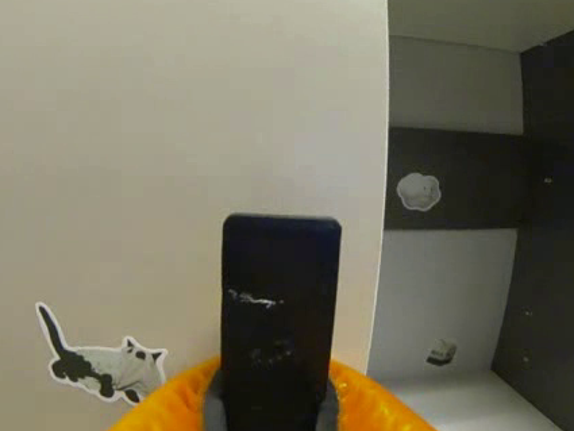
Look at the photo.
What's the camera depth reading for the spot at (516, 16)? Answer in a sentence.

Along the camera's viewing axis, the spot at (516, 16) is 0.323 meters out.

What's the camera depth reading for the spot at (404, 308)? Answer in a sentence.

Along the camera's viewing axis, the spot at (404, 308) is 0.496 meters out.

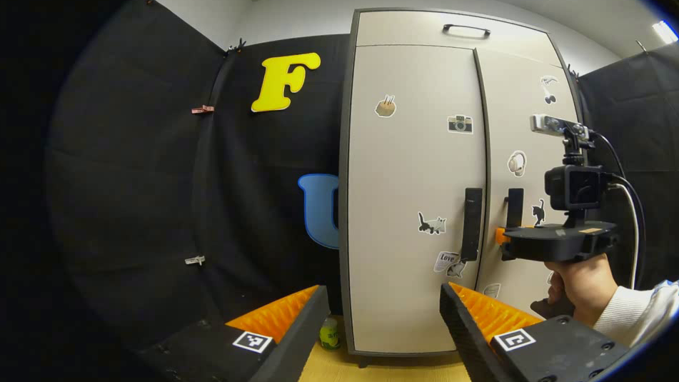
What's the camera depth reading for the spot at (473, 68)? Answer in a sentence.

Along the camera's viewing axis, the spot at (473, 68) is 0.339 meters out.

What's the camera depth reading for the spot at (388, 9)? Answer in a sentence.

Along the camera's viewing axis, the spot at (388, 9) is 0.378 meters out.

